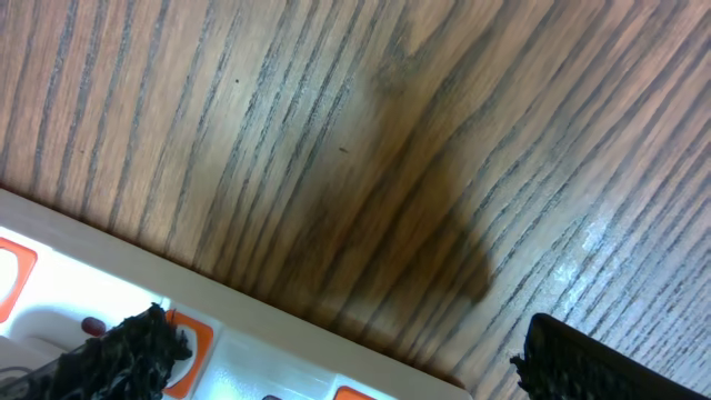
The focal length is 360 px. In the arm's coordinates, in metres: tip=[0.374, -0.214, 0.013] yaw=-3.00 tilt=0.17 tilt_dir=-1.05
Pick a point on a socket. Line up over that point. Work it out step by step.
Socket: at (257, 335)
Where the gripper would land: (356, 287)
Offset right in the picture ≈ -0.028 m
Offset up in the picture ≈ -0.006 m
Picture right, in the arm's axes = (cos(yaw), sin(yaw)) = (cos(-3.00), sin(-3.00)) = (-0.990, -0.141)
Picture up, in the arm's axes = (-sin(yaw), cos(yaw)) = (0.141, -0.990)
Move = offset right · picture right + offset up · picture up = -0.028 · (-0.990, -0.141) + (-0.006) · (0.141, -0.990) = (0.027, 0.010) m
New position = tip + move = (0.374, -0.214) + (0.027, 0.010) = (0.401, -0.204) m
Length of the move = √(0.027² + 0.010²) = 0.029 m
Lined up before the move (within 0.02 m)? 0.029 ≥ 0.02, so no
